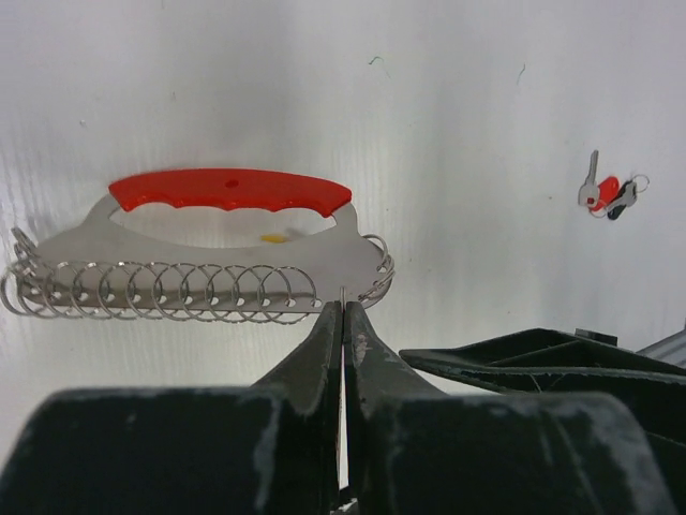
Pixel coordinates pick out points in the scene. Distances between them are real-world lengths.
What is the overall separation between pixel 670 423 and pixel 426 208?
0.660 feet

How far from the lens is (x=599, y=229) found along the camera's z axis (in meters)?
0.42

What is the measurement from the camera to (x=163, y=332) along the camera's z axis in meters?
0.23

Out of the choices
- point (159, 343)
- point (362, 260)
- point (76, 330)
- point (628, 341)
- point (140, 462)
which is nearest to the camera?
point (140, 462)

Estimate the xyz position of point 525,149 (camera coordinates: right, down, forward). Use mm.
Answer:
(145, -88, 343)

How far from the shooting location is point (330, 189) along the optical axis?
0.690 feet

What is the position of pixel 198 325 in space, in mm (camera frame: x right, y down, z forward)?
(-87, 40, 239)

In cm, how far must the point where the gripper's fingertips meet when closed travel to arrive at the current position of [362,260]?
3.6

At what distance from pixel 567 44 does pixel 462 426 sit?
0.40m

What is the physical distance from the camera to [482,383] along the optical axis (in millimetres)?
163

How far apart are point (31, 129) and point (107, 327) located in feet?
0.33

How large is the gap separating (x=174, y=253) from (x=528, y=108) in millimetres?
293

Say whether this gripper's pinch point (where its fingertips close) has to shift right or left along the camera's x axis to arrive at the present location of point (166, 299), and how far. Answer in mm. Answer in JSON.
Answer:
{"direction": "left", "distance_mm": 75}

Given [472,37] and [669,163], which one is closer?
[472,37]

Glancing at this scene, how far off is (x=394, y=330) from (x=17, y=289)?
8.92 inches

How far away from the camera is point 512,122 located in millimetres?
330

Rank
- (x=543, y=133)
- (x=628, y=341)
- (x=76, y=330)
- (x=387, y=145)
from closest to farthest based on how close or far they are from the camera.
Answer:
1. (x=76, y=330)
2. (x=387, y=145)
3. (x=543, y=133)
4. (x=628, y=341)

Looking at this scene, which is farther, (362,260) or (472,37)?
(472,37)

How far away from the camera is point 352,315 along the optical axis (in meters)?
0.13

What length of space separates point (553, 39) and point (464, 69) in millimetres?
100

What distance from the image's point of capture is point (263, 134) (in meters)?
0.24

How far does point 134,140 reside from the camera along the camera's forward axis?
0.673 ft

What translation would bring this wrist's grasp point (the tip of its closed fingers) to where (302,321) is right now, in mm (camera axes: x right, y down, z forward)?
(-28, 23, 123)

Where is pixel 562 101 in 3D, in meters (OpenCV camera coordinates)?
(0.181, -0.132, 0.353)

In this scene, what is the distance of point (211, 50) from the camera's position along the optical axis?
0.703 ft

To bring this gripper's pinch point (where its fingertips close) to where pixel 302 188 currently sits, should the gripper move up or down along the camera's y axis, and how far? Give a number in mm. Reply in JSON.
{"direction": "up", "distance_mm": 53}

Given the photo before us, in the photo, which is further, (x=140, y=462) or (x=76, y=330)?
(x=76, y=330)
